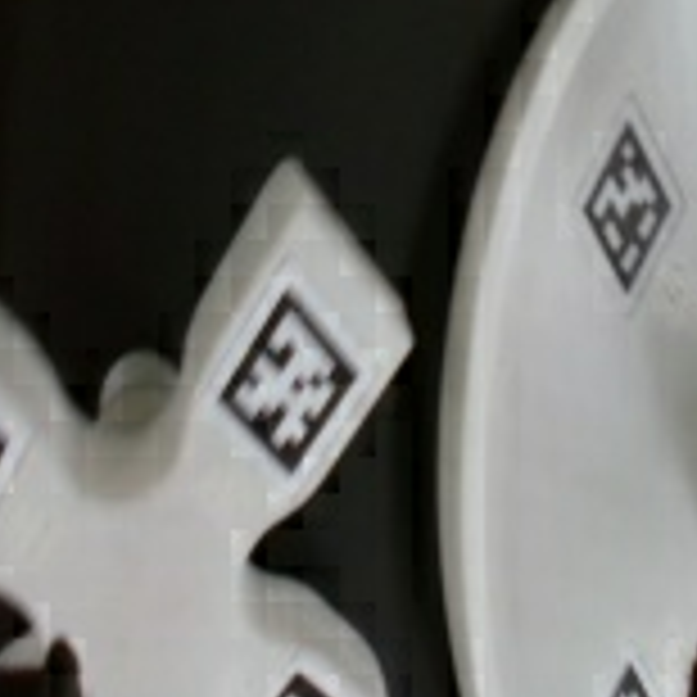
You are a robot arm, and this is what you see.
the spot at [640, 291] distance from lens ... 0.208 meters
the spot at [599, 635] observed depth ... 0.211 meters
measured depth of the spot at [24, 52] ... 0.172 meters
